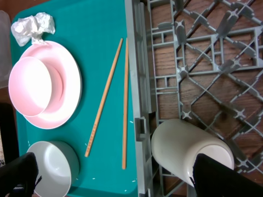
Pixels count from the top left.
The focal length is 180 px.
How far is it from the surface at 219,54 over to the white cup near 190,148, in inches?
About 6.3 in
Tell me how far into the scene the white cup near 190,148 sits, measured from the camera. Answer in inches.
About 7.5 in
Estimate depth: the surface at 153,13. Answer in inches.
About 12.1 in
